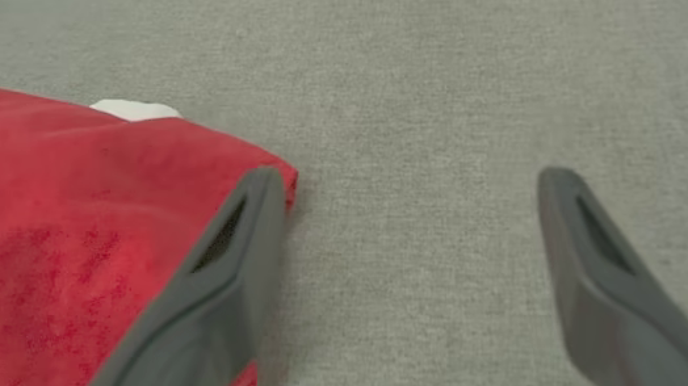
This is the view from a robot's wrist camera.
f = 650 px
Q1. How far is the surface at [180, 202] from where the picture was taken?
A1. ~0.220 m.

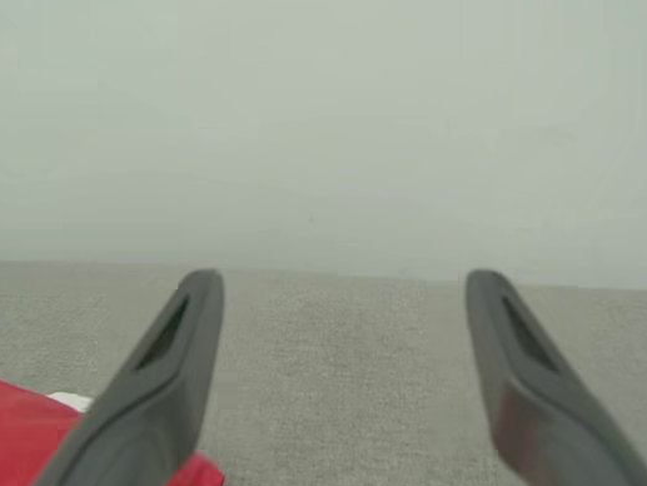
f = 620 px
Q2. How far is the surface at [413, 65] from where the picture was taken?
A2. ~0.581 m.

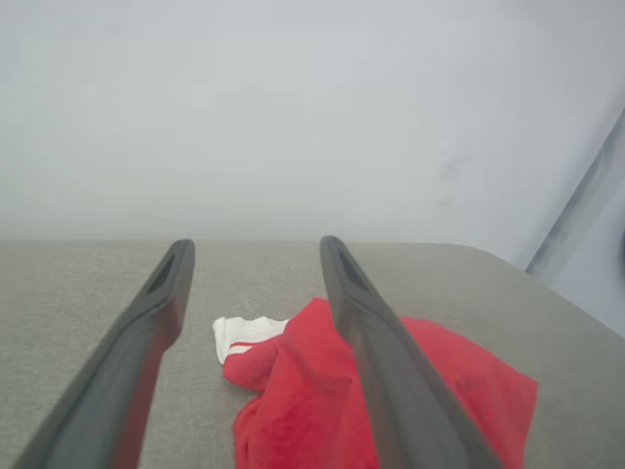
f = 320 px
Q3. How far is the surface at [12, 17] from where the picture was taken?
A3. ~0.350 m.

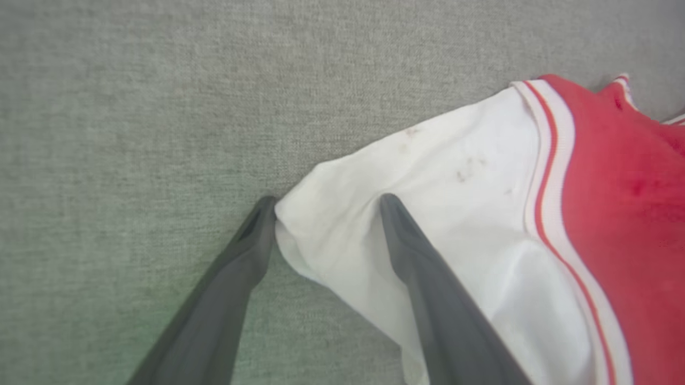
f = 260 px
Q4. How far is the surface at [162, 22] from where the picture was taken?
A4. ~0.092 m.

